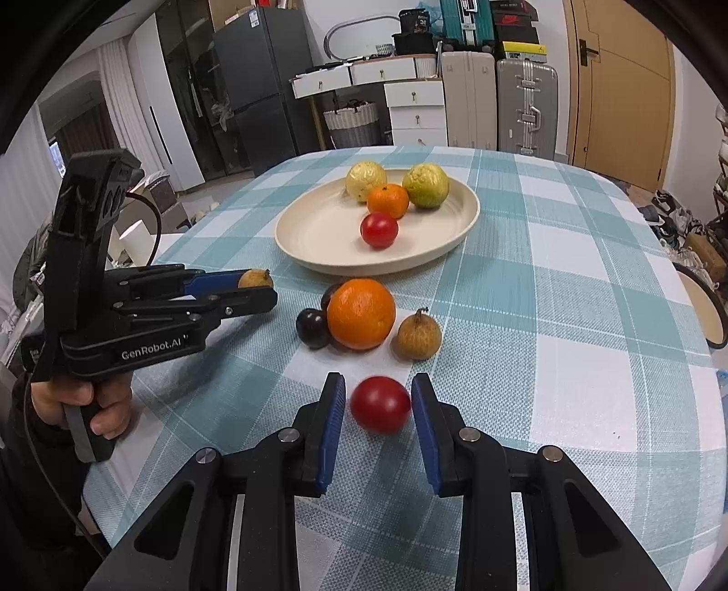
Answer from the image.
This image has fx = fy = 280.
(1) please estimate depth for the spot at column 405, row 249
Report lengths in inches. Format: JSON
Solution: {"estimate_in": 10.0}
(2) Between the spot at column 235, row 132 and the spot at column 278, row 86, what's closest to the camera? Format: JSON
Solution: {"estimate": "spot at column 278, row 86"}
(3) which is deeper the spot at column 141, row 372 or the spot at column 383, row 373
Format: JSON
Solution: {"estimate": "spot at column 141, row 372"}
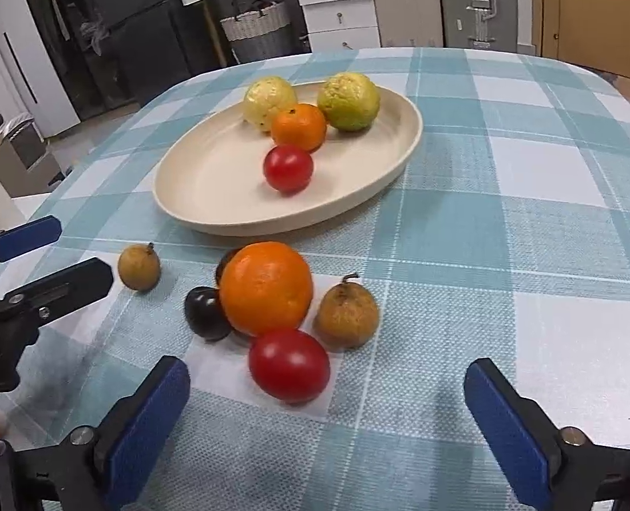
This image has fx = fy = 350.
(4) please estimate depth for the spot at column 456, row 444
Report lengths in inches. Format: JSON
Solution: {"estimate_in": 4.6}
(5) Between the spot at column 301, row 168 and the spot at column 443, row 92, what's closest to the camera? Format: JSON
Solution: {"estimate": "spot at column 301, row 168"}
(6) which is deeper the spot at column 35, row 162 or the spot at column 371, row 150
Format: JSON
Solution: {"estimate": "spot at column 35, row 162"}
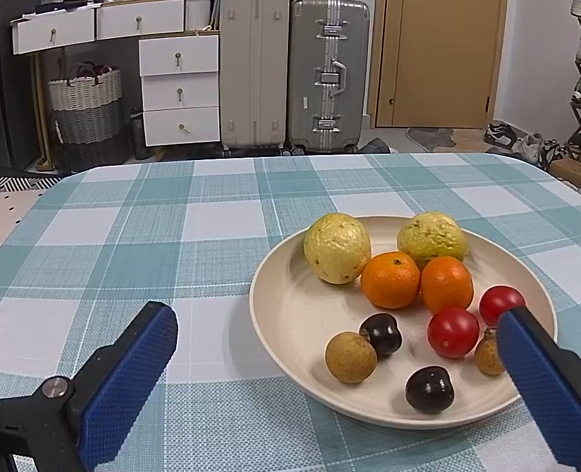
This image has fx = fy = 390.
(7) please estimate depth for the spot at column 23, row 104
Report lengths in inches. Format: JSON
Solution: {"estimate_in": 64.8}
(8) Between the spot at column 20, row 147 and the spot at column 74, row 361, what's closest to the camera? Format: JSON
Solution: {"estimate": "spot at column 74, row 361"}
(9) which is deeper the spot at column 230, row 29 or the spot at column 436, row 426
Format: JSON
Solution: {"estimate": "spot at column 230, row 29"}
